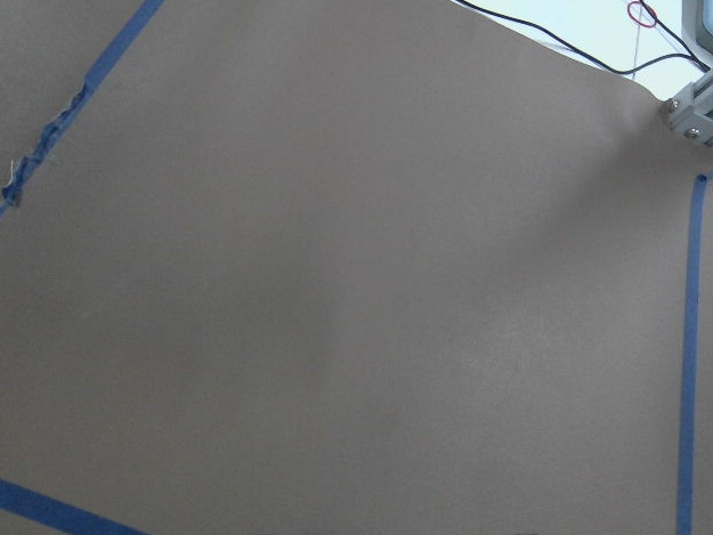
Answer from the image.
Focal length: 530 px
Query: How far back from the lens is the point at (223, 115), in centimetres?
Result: 31.5 centimetres.
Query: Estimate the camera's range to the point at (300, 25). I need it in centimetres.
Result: 35.8 centimetres.
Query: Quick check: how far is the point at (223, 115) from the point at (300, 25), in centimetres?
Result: 9.4 centimetres.
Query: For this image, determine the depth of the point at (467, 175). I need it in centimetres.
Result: 34.2 centimetres.
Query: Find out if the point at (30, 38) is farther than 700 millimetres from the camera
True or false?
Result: False.
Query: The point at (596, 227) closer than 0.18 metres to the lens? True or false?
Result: False.
